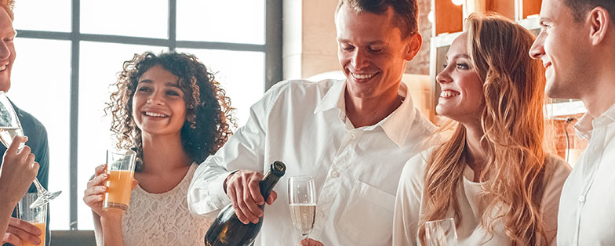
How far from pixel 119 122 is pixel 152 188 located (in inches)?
12.8

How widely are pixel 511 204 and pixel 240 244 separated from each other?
758mm

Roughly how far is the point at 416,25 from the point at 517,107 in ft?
1.54

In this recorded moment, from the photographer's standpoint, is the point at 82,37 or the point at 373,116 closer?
the point at 373,116

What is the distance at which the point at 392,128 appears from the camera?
2.33 meters

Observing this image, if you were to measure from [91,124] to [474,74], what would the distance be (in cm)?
338

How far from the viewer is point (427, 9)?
5.40m

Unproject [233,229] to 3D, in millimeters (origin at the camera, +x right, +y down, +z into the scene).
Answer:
(-201, 288, 2274)

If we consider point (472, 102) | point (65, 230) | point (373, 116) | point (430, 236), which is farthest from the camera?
point (65, 230)

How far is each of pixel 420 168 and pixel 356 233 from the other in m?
0.27

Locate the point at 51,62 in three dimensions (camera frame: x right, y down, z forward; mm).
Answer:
(-1500, -356, 4870)

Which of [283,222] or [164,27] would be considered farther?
[164,27]

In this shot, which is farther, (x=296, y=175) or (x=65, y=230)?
(x=65, y=230)

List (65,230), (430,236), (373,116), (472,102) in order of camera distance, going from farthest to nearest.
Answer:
1. (65,230)
2. (373,116)
3. (472,102)
4. (430,236)

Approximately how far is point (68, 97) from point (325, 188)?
2953 millimetres

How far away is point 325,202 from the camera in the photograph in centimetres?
233

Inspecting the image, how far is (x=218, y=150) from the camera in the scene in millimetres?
2755

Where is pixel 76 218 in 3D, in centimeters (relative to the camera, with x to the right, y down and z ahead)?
(-135, 56, 488)

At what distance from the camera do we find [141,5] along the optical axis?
5131 millimetres

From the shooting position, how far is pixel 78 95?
4.91 m

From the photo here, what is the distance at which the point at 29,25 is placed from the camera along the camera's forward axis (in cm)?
481

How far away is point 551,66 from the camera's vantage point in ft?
5.51

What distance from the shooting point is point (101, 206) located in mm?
2496
